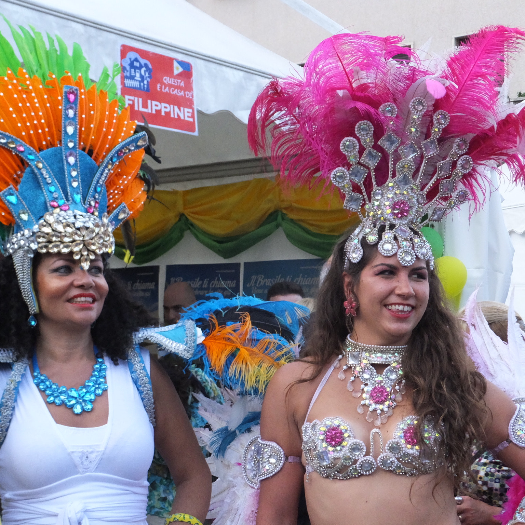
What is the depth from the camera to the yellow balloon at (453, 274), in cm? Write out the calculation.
Opposite edges: (441, 256), (460, 293)
Real size across the line of sight ≈ 21.2 cm
Apparent size = √((460 − 441)² + (293 − 256)²) = 42 px
Focal length ≈ 730 px
Depth = focal length × real size ÷ apparent size = 730 × 21.2 ÷ 42 = 368.5 cm
